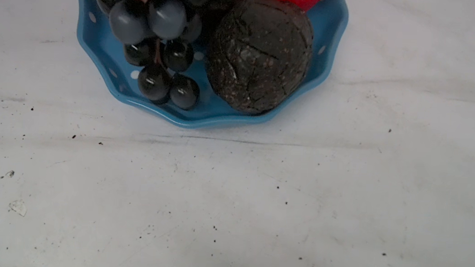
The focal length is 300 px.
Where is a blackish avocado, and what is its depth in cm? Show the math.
Pixel: (259, 54)
Edges: (210, 44), (308, 68)
Span in the image = sqrt((308 - 210)^2 + (68 - 44)^2) = 101 px
Physical span: about 5.8 cm
Depth = focal length * physical span / span in the image = 300 * 5.8 / 101 = 17.2 cm
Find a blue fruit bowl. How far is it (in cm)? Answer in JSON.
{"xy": [203, 118], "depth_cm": 20.3}
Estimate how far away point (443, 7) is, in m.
0.249
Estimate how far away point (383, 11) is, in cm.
24.9
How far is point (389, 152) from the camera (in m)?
0.210
